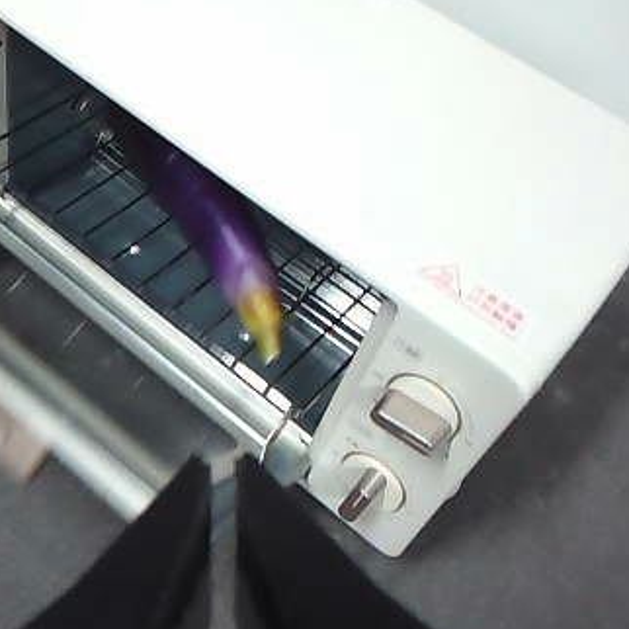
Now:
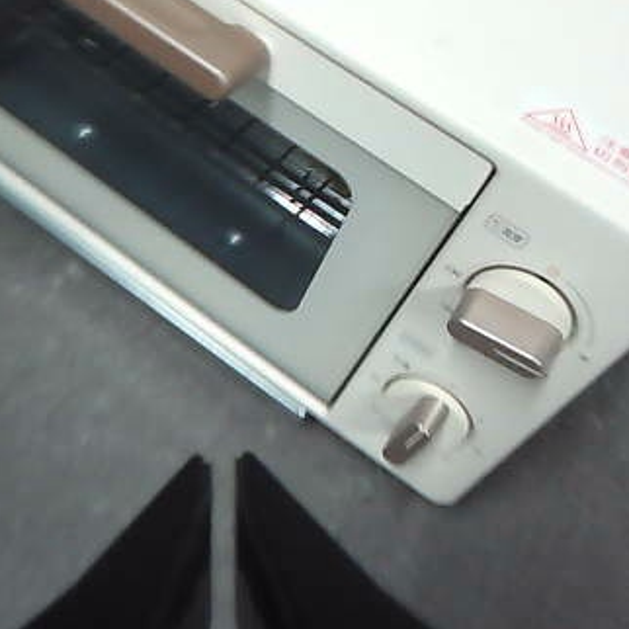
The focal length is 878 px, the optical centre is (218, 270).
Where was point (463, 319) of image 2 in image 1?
[381, 410]
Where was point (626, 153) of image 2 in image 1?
[491, 298]
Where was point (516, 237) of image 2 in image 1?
[414, 354]
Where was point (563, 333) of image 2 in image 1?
[452, 425]
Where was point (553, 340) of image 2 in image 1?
[444, 430]
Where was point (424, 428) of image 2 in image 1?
[365, 493]
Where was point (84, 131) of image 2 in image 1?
[135, 246]
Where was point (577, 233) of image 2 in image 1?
[451, 354]
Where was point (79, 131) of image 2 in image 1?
[130, 246]
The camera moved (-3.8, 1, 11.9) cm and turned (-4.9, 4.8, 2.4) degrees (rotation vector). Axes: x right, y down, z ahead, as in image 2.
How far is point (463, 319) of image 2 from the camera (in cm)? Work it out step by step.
In image 1: (381, 410)
Lens distortion: small
Corrected for the turn = (381, 410) rotated by (4.9, -4.8, -2.4) degrees = (309, 327)
Disparity in x = 309 - 463 = -154 px
Pixels from centre = 309 - 218 = 91 px
Depth = (focal length · move right - pixels from centre · move ahead) / disparity = (878 · (-3.8) - 91 · 11.9) / (-154) = (-3336.4 - 1082.9) / (-154) = -4419.3 / (-154) = 28.7 cm
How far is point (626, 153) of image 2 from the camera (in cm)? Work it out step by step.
In image 1: (491, 298)
Lens distortion: small
Corrected for the turn = (491, 298) rotated by (4.9, -4.8, -2.4) degrees = (412, 213)
Disparity in x = 412 - 626 = -214 px
Pixels from centre = 412 - 218 = 194 px
Depth = (focal length · move right - pixels from centre · move ahead) / disparity = (878 · (-3.8) - 194 · 11.9) / (-214) = (-3336.4 - 2308.6) / (-214) = -5645 / (-214) = 26.4 cm
